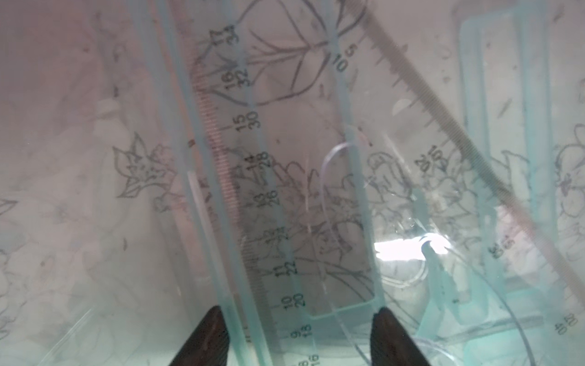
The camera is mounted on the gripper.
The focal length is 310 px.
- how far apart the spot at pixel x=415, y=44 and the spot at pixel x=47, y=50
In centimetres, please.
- About 9.7 centimetres, straight-line.
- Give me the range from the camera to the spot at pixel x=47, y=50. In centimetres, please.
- Around 8.0 centimetres.
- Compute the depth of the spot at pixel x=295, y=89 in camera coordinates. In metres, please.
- It's roughly 0.082 metres from the lens.
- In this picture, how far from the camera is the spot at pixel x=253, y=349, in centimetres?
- Depth: 10.6 centimetres.
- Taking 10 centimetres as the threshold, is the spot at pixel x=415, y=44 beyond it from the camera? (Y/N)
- N
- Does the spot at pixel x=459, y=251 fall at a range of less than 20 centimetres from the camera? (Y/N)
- Y
